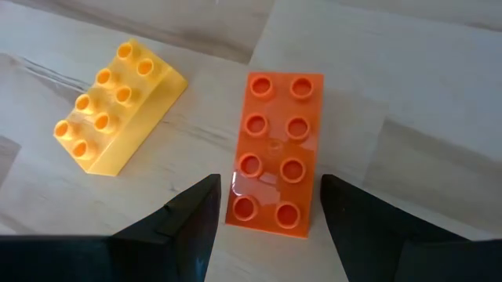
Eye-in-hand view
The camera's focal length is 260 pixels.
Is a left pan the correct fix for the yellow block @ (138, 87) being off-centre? yes
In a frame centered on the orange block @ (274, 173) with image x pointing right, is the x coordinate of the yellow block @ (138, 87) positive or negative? negative
